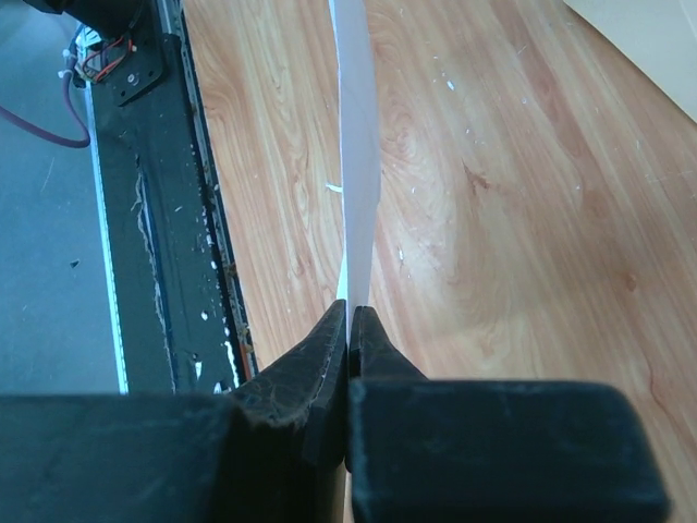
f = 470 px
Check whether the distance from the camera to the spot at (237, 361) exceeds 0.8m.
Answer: No.
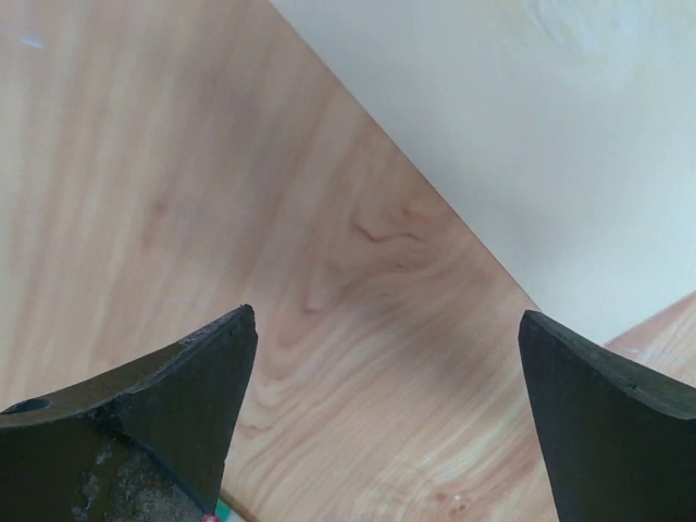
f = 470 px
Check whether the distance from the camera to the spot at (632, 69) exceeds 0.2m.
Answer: No.
